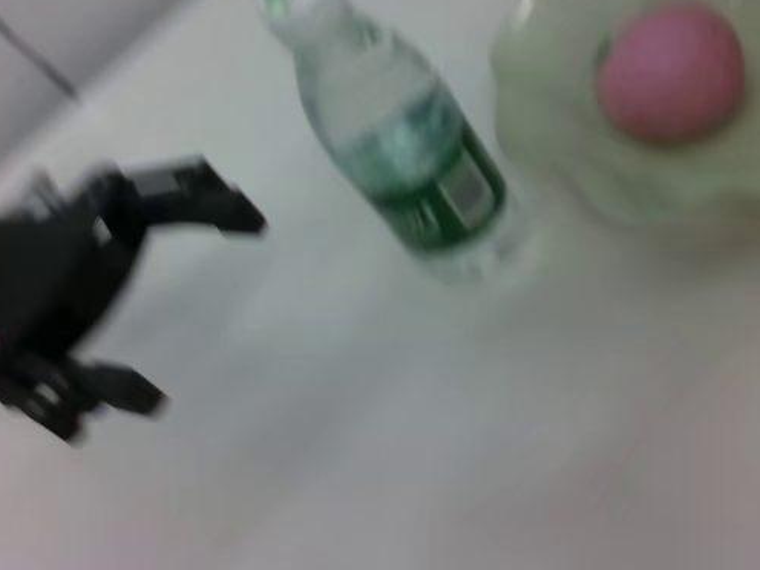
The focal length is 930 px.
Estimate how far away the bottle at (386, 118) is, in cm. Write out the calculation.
Physical size ≈ 5.6 cm
Edge pixels: (331, 157), (441, 80)
Apparent size = √((441 - 331)² + (157 - 80)²) = 134 px
Distance from the camera = focal length · physical size / apparent size = 930 · 5.6 / 134 = 38.9 cm
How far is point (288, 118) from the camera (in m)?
0.607
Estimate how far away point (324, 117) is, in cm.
37.5
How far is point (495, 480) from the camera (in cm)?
38.0
